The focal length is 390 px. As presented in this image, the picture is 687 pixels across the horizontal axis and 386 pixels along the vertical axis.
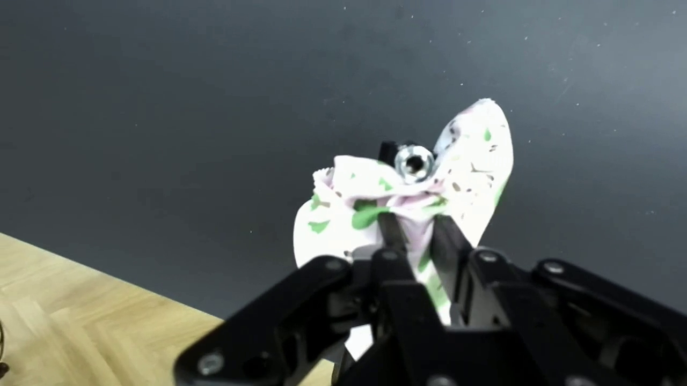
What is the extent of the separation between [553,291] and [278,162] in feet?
1.14

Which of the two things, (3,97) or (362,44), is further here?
(3,97)

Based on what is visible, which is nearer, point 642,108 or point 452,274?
point 452,274

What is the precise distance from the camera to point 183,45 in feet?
1.30

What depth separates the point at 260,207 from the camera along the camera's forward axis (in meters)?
0.45

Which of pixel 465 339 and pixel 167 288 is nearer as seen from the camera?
pixel 465 339

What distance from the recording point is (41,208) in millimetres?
460

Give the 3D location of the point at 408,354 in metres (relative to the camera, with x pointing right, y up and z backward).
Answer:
(0.012, -0.031, -0.076)

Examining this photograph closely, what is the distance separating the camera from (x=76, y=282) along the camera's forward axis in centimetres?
138.5

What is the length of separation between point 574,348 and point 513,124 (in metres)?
0.37

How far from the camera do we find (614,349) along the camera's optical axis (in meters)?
0.10

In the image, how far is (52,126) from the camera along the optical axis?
42.9 centimetres

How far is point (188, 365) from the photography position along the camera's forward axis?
79 mm

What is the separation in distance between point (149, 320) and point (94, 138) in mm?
1197

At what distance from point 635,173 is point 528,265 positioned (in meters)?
0.15

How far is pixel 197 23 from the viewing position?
390 millimetres

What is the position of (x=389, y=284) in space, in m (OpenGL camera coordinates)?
(0.012, -0.024, -0.103)
